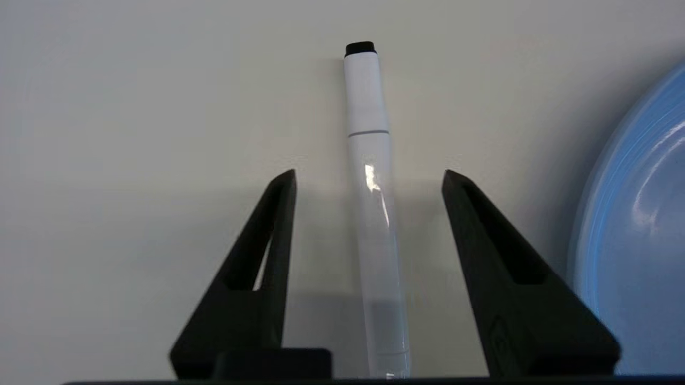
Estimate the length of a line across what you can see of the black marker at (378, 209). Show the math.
Real size ≈ 1.4 cm
Endpoints: (357, 211), (394, 208)
Size in the image = √((394 − 357)² + (211 − 208)²) = 37 px
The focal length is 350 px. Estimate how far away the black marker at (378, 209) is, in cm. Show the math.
Distance = focal length × real size / size in the image = 350 × 1.4 / 37 = 13.2 cm
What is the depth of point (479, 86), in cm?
14.6
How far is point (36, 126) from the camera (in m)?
0.153
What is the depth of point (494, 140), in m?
0.143
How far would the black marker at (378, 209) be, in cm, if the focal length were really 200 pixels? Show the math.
Distance = focal length × real size / size in the image = 200 × 1.4 / 37 = 7.6 cm
